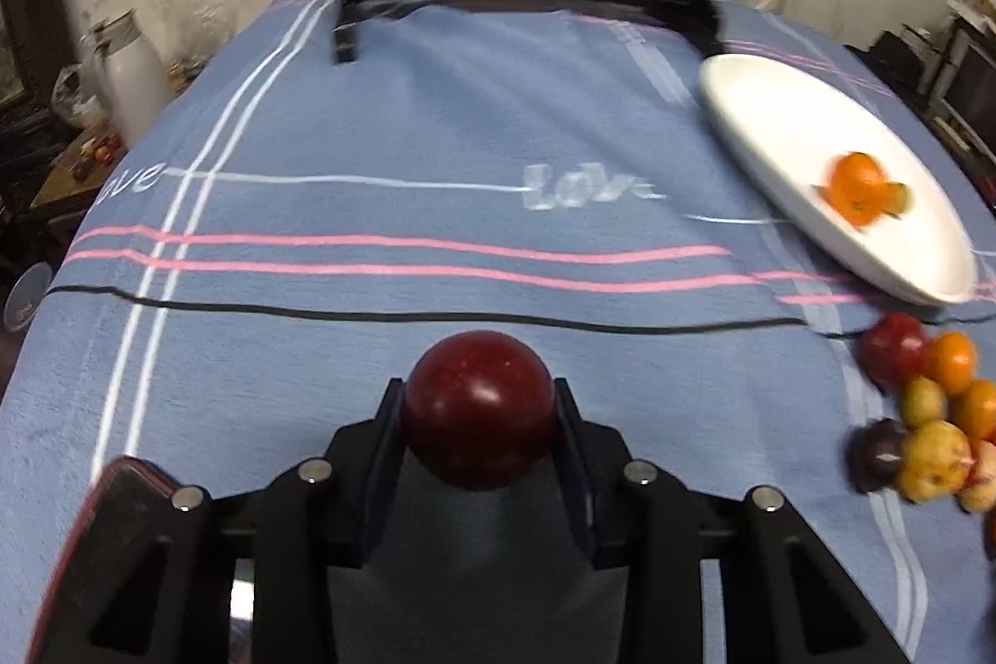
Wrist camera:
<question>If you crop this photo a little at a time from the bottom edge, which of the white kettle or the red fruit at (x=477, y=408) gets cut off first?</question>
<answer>The red fruit</answer>
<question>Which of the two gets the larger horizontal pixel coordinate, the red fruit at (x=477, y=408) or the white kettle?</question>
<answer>The red fruit</answer>
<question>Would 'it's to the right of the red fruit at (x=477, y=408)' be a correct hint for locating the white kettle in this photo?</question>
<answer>No</answer>
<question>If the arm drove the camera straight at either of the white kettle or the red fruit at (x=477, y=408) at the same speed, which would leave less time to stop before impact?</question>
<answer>The red fruit</answer>
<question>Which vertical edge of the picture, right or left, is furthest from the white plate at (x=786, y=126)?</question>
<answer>Left</answer>
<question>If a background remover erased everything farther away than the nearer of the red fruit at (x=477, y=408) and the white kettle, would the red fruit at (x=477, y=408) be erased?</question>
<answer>No</answer>
